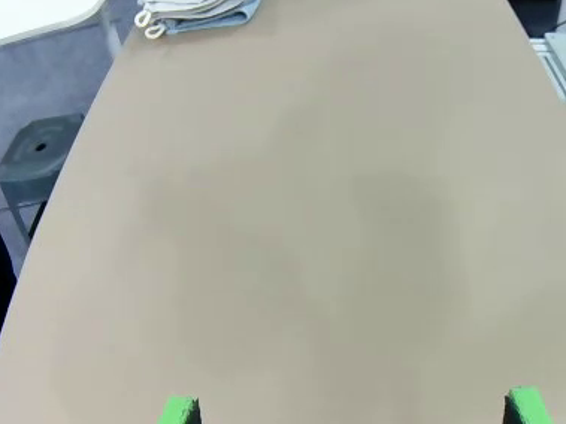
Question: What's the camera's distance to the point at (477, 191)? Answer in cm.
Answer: 50.1

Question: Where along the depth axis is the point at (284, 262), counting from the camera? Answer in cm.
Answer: 47.8

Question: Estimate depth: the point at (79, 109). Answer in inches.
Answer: 91.3

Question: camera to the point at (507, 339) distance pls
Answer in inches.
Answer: 15.5

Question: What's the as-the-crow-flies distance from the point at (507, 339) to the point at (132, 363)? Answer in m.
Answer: 0.307

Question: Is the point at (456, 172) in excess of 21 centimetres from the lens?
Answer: Yes

